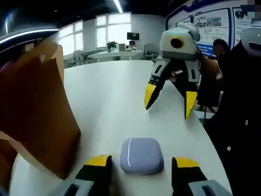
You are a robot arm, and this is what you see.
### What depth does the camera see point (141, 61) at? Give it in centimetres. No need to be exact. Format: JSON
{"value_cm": 75}

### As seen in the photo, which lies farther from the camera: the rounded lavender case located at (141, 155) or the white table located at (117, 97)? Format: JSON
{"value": "white table"}

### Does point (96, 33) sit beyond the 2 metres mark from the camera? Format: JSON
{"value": true}

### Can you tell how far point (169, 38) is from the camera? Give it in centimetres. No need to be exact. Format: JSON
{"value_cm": 16}

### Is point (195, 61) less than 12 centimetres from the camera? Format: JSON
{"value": false}

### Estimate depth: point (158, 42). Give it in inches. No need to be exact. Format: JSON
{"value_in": 151}

